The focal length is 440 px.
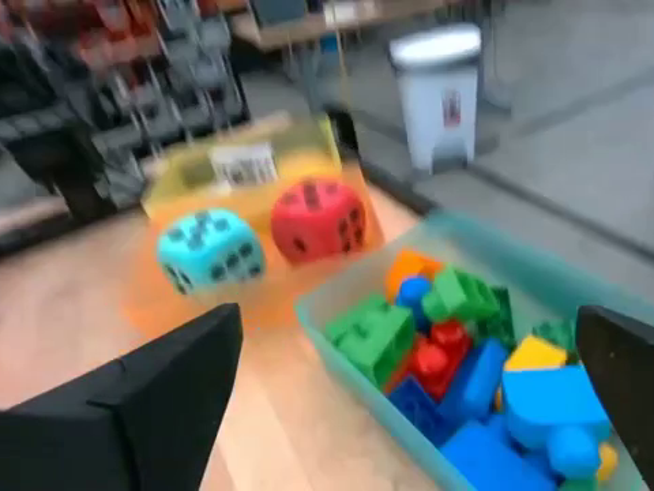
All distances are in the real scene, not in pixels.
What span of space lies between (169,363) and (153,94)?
7.506 ft

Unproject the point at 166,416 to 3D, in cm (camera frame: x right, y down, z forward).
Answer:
(-2.7, 2.9, 7.7)

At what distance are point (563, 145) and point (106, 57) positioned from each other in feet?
7.31

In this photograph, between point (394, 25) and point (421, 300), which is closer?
point (421, 300)

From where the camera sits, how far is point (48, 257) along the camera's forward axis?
65.0 centimetres

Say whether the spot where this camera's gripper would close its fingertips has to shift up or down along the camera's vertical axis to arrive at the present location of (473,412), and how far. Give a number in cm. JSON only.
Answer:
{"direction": "down", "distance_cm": 8.9}

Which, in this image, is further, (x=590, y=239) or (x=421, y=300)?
(x=590, y=239)

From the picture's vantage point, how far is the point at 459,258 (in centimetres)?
43.6

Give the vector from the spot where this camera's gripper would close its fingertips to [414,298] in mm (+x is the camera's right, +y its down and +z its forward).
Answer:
(49, 23, 242)

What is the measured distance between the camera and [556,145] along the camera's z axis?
222.2 centimetres

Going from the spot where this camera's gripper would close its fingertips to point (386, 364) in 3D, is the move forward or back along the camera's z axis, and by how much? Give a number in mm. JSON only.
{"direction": "forward", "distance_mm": 212}

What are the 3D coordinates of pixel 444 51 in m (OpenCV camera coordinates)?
(0.538, -0.881, 1.963)

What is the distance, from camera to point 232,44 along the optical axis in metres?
2.13

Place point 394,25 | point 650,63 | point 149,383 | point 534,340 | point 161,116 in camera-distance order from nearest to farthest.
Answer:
point 149,383 → point 534,340 → point 161,116 → point 650,63 → point 394,25

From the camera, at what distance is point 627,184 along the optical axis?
1.82m

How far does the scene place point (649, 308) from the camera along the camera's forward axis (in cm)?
28.2

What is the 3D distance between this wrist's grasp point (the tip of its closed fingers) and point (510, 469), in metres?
0.20

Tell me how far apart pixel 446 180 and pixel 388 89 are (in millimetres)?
1466

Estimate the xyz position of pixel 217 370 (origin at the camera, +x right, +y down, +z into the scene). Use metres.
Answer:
(-0.022, 0.026, 0.094)

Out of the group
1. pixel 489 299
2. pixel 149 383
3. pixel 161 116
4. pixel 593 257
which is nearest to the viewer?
pixel 149 383

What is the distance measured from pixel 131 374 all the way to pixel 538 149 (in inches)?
98.73

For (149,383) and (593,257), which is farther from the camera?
(593,257)

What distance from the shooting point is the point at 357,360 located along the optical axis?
0.31 metres

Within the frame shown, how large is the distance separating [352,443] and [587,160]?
221.3cm

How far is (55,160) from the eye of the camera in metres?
0.64

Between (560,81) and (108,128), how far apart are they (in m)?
3.21

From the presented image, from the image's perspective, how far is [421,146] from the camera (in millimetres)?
2208
